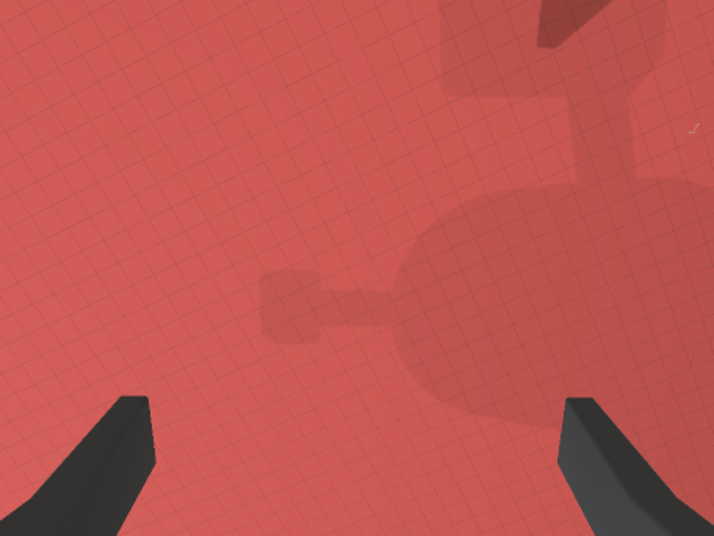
the point at [526, 240] depth: 180 mm
camera-to-point at [332, 137] distance: 172 mm
measured depth of the point at [603, 397]: 195 mm
range to the point at [371, 140]: 172 mm
the point at [594, 257] camera depth: 181 mm
range to the point at [689, 311]: 185 mm
